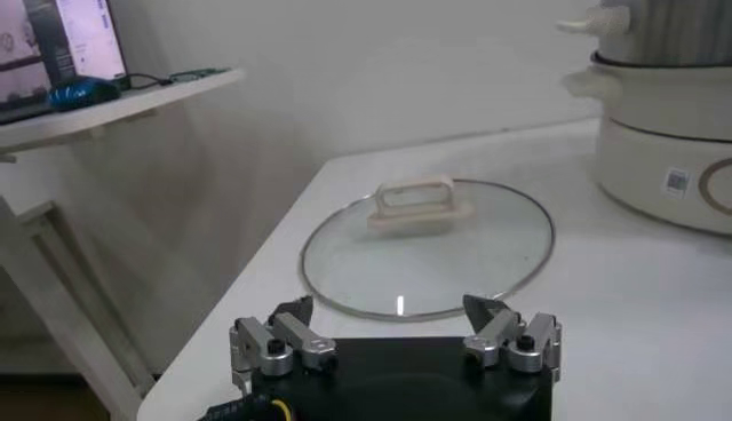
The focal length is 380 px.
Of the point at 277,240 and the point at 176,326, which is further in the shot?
the point at 176,326

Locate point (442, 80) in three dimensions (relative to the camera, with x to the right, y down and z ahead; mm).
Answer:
(134, -246, 692)

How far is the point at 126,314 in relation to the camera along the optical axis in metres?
1.139

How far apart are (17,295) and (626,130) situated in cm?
163.7

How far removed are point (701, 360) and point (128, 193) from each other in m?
1.069

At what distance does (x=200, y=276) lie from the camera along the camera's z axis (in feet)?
3.325

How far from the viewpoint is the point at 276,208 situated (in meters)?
0.876

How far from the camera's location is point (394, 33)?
66.8 cm

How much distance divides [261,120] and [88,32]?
342mm

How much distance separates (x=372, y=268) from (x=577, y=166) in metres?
0.334

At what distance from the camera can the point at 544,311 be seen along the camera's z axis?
0.299 metres

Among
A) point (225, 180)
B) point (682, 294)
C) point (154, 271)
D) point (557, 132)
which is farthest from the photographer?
point (154, 271)

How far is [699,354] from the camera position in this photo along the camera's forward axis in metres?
0.240

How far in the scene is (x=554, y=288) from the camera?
31.9cm

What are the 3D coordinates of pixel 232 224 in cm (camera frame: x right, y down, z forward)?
(-33.5, 2.6, 91.8)

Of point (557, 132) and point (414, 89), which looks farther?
point (414, 89)

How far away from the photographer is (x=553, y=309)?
30.0 centimetres

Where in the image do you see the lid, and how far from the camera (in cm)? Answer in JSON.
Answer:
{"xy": [429, 246], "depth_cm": 41.0}
